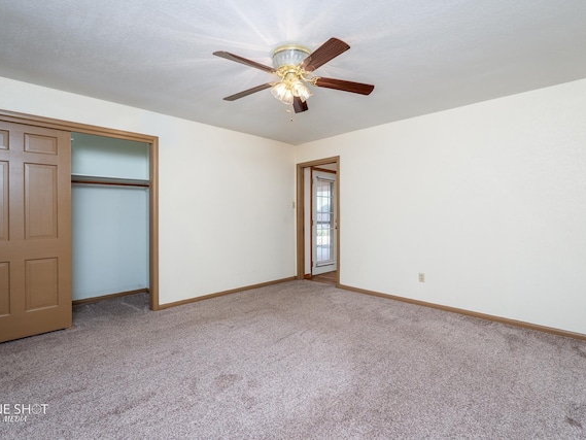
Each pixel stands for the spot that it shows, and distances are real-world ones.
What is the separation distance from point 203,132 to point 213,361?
2.98m

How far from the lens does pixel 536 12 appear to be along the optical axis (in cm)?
184

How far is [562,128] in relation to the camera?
2.88 m

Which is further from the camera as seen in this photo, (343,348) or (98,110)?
(98,110)

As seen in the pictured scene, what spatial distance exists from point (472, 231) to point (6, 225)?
4784 mm

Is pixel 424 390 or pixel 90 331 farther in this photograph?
pixel 90 331

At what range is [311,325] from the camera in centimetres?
321

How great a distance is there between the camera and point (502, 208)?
3.24 meters

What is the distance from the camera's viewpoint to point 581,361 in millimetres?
2407

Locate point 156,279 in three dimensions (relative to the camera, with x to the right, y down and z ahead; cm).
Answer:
(-169, 74, 369)

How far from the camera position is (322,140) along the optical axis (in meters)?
5.00

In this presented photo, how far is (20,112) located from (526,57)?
4.45 m

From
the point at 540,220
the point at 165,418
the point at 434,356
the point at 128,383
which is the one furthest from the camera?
the point at 540,220

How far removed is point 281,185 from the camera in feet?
17.1

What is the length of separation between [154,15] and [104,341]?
274cm

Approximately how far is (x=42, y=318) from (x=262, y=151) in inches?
137

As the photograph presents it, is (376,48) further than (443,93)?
No

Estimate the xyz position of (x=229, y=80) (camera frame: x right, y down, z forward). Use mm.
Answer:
(-590, -1284, 2760)

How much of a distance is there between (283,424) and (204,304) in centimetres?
251

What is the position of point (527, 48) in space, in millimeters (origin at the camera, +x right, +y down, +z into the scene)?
(1771, -1290, 2253)

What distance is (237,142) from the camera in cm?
455

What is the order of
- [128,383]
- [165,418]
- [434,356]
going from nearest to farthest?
[165,418]
[128,383]
[434,356]

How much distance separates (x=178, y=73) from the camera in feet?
8.69
